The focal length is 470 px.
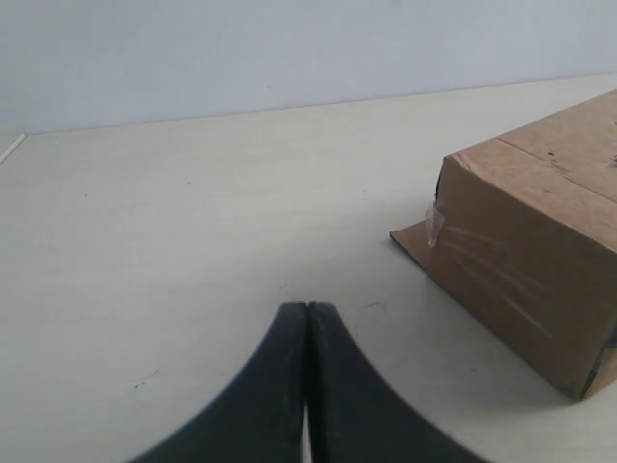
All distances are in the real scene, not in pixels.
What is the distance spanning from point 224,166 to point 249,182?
0.05m

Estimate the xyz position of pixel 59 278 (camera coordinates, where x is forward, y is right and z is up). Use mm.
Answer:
(395, -204, -56)

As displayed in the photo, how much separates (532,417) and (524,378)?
25 mm

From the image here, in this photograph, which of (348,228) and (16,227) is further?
(16,227)

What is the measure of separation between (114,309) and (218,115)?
356 mm

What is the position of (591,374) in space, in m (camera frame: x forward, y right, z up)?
(0.249, 0.148, -0.085)

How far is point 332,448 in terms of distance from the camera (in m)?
0.06

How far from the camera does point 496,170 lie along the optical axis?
28.2 cm

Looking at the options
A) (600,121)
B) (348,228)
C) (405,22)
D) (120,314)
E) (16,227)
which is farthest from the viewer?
(405,22)

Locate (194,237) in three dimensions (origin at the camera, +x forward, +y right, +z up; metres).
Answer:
(0.425, -0.101, -0.025)

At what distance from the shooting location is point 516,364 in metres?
0.29

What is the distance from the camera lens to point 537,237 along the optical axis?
252 millimetres

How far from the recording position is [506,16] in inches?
24.15

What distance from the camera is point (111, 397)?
0.975 ft

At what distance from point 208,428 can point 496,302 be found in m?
0.27

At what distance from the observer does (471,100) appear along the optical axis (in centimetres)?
63.0

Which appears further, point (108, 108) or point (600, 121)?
point (108, 108)

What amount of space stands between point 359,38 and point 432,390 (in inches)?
18.08

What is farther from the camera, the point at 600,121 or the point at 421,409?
the point at 600,121

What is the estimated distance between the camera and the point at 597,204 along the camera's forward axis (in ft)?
0.81

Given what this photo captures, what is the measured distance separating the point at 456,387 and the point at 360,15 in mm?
461

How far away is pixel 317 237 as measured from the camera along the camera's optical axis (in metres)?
0.41

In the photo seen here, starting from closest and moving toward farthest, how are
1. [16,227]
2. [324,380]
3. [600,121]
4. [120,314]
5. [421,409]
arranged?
[324,380] < [421,409] < [600,121] < [120,314] < [16,227]
